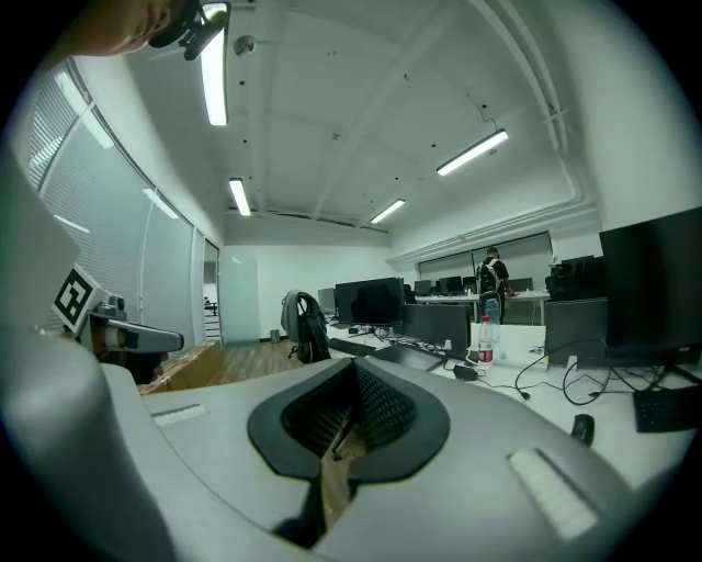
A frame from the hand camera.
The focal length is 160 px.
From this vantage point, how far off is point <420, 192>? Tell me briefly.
It's 11.8 feet away.
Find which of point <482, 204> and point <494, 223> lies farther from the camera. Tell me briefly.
Point <482, 204>, by depth.
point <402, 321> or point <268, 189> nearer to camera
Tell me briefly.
Looks like point <402, 321>.
